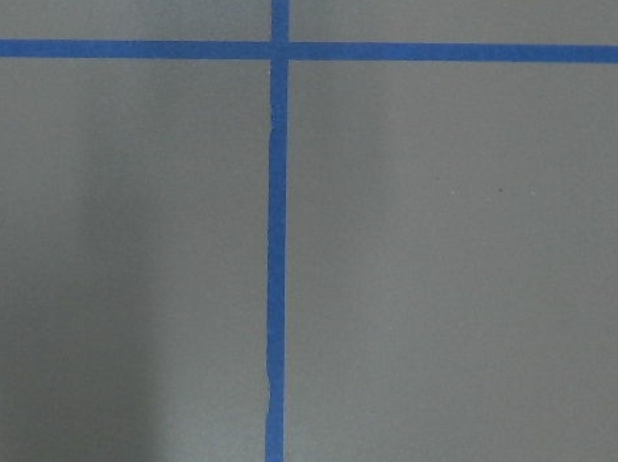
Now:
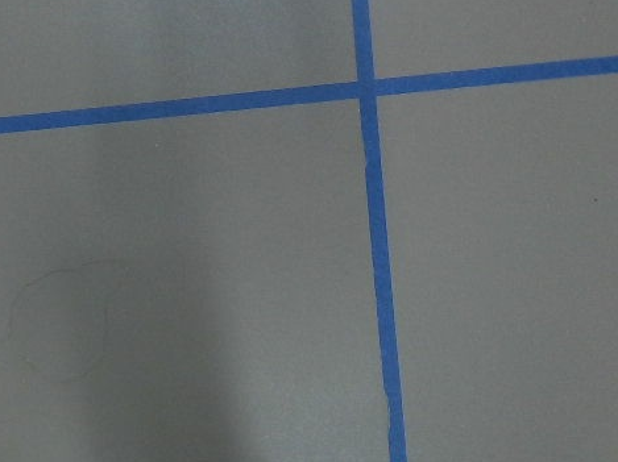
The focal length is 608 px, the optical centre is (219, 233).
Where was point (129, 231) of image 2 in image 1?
[10, 175]
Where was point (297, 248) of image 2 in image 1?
[189, 211]
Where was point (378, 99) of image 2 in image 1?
[290, 63]
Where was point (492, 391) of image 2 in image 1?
[378, 382]
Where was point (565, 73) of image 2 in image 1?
[482, 57]
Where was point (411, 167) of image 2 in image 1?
[317, 138]
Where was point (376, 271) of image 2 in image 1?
[270, 244]
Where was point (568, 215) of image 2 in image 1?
[472, 204]
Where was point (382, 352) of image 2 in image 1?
[269, 330]
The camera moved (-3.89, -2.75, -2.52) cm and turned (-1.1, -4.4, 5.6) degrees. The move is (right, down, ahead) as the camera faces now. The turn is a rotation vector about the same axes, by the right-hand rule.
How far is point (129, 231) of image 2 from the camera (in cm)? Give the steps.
Same point in image 1: (10, 175)
Lens distortion: small
Without the rotation = (10, 175) rotated by (1.1, 4.4, -5.6) degrees = (56, 183)
Disparity in x = 56 − 129 = -73 px
Pixels from centre = 56 − 219 = -163 px
Depth = (focal length × move right − pixels from centre × move ahead) / disparity = (608 × (-3.89) − (-163) × (-2.52)) / (-73) = (-2365.12 − 410.76) / (-73) = -2775.88 / (-73) = 38.0 cm
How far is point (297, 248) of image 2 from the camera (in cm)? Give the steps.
Same point in image 1: (189, 211)
Lens distortion: small
Without the rotation = (189, 211) rotated by (1.1, 4.4, -5.6) degrees = (233, 200)
Disparity in x = 233 − 297 = -64 px
Pixels from centre = 233 − 219 = 14 px
Depth = (focal length × move right − pixels from centre × move ahead) / disparity = (608 × (-3.89) − 14 × (-2.52)) / (-64) = (-2365.12 − (-35.28)) / (-64) = -2329.84 / (-64) = 36.4 cm
